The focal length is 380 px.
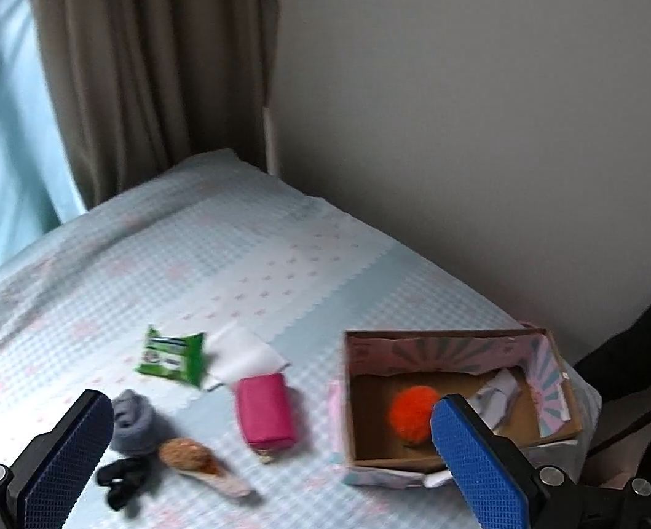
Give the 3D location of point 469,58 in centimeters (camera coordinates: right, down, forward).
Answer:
(26.0, -35.9, 55.7)

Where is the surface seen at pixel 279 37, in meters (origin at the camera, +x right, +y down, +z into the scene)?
(-0.094, -0.563, 0.812)

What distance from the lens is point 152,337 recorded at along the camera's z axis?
557 mm

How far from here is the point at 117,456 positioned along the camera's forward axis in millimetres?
442

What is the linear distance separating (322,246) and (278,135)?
1.315 ft

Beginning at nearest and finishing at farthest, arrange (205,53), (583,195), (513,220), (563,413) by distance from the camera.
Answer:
(563,413), (583,195), (513,220), (205,53)

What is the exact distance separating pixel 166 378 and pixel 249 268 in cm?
27.7

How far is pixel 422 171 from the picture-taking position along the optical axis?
75.6cm

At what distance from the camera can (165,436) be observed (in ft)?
1.519

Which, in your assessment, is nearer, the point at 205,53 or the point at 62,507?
the point at 62,507

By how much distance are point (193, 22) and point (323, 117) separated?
1.329 feet

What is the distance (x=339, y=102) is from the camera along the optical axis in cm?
80.9

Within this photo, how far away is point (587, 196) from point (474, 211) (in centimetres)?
24.1

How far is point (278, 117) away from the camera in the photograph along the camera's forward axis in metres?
0.970

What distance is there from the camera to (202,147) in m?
1.032

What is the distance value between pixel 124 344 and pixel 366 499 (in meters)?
0.478

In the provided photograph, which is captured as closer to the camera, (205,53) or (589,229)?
(589,229)

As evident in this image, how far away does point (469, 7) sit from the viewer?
0.497m

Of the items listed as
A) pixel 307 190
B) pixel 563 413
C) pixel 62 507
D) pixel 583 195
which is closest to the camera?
pixel 62 507

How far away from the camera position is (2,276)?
610mm

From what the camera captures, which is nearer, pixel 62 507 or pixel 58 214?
pixel 62 507

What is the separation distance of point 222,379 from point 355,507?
0.927 feet

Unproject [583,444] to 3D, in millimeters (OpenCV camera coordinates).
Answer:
(438, 275, 463)
